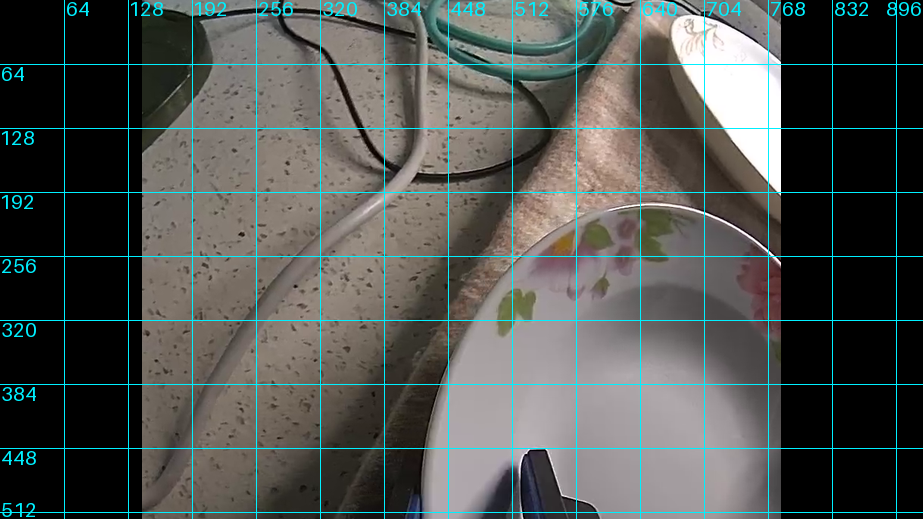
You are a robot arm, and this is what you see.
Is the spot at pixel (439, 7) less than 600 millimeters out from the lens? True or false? true
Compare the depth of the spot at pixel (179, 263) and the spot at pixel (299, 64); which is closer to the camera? the spot at pixel (179, 263)
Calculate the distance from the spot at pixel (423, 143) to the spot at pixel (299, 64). 91 millimeters
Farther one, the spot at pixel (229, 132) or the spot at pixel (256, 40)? the spot at pixel (256, 40)
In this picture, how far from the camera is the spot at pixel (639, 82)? 231 millimeters
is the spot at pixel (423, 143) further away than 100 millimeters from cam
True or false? true
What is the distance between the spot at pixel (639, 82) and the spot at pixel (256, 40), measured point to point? 215 millimeters
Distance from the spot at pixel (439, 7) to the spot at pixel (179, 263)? 202 millimeters
